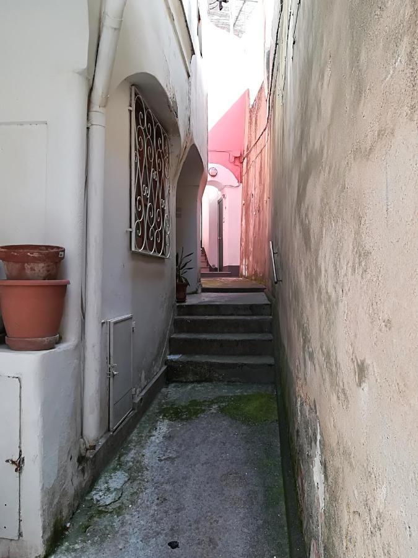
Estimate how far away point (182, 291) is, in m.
4.781
